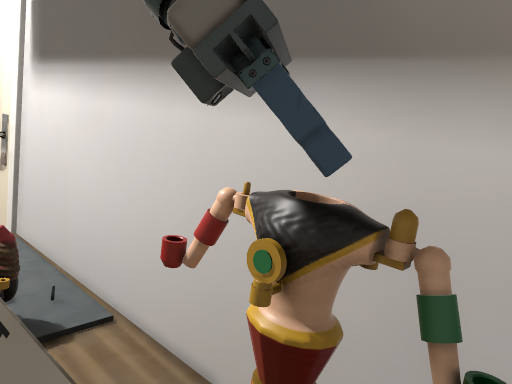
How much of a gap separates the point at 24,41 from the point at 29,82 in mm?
114

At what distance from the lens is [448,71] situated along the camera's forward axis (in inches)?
14.20

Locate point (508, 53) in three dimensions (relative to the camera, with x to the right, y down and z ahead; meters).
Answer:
(0.215, -0.118, 0.330)

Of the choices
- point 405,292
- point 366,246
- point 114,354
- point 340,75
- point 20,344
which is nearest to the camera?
point 20,344

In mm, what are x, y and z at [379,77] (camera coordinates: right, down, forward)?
(128, -119, 403)

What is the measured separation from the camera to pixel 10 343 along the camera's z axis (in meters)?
0.196

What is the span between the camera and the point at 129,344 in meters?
0.646

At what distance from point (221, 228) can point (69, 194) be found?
653 mm

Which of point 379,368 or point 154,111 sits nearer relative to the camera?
point 379,368

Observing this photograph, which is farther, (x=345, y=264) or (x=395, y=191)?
(x=395, y=191)

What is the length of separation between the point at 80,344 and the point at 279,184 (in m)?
0.427

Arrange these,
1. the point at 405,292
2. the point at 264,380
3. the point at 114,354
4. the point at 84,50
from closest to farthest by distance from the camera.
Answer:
the point at 264,380 < the point at 405,292 < the point at 114,354 < the point at 84,50

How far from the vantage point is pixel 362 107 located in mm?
417

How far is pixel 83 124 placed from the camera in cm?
82.3

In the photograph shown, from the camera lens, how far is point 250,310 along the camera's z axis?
30.8cm

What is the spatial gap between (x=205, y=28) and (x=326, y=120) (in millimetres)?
258

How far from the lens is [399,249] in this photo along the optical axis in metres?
0.245

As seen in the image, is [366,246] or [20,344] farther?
[366,246]

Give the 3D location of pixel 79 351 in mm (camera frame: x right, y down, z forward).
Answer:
(-277, 250, 609)

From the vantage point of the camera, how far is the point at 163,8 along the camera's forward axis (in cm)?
24.9

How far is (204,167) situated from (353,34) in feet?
0.913

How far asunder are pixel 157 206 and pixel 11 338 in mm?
468

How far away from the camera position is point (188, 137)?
0.603m
